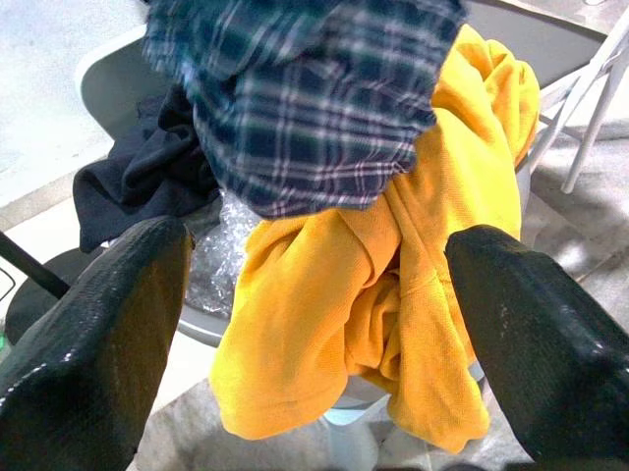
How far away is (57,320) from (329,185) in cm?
10.2

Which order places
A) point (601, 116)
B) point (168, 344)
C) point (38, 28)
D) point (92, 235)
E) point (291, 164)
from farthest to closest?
point (38, 28) → point (601, 116) → point (92, 235) → point (291, 164) → point (168, 344)

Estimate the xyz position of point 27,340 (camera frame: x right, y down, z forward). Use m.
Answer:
(-0.043, 0.017, 0.060)

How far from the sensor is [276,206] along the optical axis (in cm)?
14.5

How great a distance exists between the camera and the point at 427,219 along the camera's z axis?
19.5 centimetres

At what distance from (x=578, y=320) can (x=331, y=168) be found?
9.5cm

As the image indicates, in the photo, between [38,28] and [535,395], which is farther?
[38,28]

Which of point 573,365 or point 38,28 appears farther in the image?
point 38,28

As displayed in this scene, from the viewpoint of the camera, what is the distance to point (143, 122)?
38.0 cm

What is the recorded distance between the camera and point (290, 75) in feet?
0.407

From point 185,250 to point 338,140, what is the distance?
0.067 m

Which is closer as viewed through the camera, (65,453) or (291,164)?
(65,453)

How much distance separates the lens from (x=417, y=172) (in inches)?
7.86

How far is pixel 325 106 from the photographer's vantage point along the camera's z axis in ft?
0.434

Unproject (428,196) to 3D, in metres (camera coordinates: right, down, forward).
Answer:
(0.056, -0.017, 0.196)

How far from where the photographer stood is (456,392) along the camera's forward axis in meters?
0.192

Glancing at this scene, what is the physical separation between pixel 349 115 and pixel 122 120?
35.7cm

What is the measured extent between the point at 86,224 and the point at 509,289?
0.314 meters

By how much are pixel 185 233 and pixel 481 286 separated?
6.8 cm

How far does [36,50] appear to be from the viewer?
105.9 centimetres

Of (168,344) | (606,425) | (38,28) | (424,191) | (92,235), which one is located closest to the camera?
(606,425)

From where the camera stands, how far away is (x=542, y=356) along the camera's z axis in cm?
6.6

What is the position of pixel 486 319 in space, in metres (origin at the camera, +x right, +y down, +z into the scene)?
(0.036, 0.018, 0.083)
